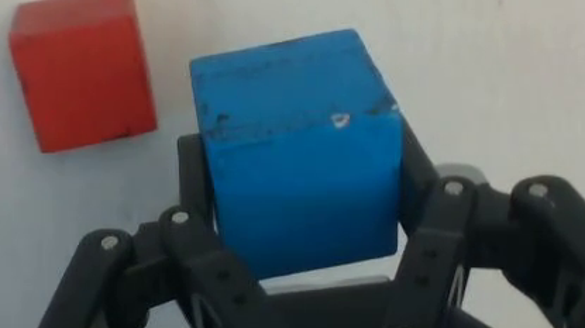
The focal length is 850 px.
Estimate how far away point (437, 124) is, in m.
0.413
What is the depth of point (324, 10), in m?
0.380
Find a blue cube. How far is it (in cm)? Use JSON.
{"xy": [298, 147], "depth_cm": 20.0}
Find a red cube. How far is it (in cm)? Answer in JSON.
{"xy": [82, 66], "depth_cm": 33.1}
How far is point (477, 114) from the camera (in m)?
0.412
